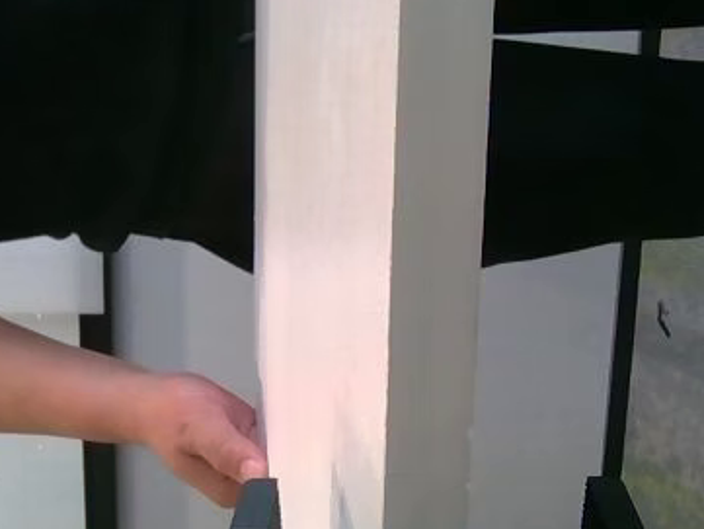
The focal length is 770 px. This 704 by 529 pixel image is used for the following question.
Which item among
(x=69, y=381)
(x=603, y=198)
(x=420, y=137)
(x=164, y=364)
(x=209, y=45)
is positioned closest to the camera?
(x=420, y=137)

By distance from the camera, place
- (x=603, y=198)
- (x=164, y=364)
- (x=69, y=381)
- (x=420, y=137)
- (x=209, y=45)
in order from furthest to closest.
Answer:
(x=164, y=364) > (x=603, y=198) > (x=209, y=45) > (x=69, y=381) > (x=420, y=137)

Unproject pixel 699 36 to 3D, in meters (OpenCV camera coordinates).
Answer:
(0.597, -0.392, 1.307)

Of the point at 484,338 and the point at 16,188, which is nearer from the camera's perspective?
the point at 16,188

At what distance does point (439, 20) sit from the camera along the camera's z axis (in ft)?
0.37

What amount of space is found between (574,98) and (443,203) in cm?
58.3

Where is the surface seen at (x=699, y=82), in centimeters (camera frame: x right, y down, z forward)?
(31.6, -16.5, 69.0)

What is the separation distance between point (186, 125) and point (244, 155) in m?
0.05

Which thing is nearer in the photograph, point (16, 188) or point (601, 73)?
point (16, 188)

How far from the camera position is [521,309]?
58.02 inches

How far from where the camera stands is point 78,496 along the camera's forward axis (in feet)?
4.47

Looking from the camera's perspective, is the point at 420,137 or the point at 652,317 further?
the point at 652,317

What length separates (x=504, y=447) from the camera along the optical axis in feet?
4.93

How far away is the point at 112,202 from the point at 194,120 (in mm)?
90

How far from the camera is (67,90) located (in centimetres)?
52.9

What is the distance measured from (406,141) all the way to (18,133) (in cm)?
48.7

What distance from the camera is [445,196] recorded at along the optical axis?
0.12m

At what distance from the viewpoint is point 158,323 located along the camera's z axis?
4.420 ft

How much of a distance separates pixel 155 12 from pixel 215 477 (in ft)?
1.01

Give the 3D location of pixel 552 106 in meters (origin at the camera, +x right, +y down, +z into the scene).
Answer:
(0.171, -0.134, 0.652)

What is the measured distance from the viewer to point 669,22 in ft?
2.35

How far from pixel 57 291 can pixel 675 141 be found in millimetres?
1022

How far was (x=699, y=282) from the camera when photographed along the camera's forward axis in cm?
128.4
